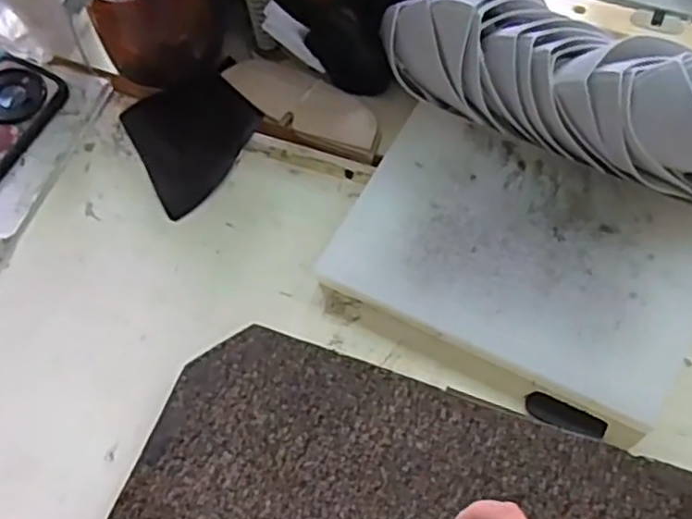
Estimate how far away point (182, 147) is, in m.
0.655
